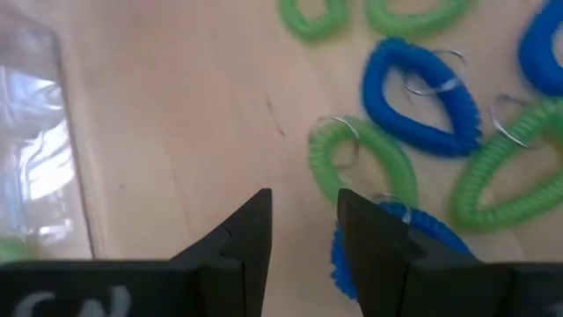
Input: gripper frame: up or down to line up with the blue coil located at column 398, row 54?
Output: It's up.
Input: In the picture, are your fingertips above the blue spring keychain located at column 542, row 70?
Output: No.
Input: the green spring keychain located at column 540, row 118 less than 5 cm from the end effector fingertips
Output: No
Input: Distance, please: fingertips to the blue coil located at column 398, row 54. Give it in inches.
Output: Close to 3.3 in.
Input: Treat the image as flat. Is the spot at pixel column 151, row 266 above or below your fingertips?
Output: In the image, the spot at pixel column 151, row 266 is below the fingertips.
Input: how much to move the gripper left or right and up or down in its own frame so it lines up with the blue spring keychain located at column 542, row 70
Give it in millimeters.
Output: It's 96 mm right and 48 mm up.
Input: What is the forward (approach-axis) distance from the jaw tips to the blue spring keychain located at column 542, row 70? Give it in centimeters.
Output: 2.4 cm forward.
